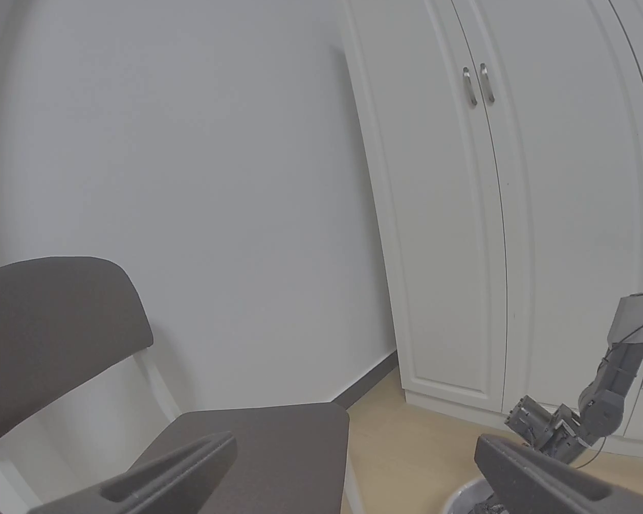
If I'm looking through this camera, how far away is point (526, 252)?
approximately 551 mm
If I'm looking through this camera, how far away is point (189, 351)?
approximately 644 mm
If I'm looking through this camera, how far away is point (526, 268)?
approximately 554 mm
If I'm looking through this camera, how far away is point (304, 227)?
approximately 939 mm
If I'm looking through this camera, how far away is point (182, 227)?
approximately 673 mm
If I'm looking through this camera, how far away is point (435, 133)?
approximately 680 mm
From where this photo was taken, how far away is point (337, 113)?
approximately 1087 mm
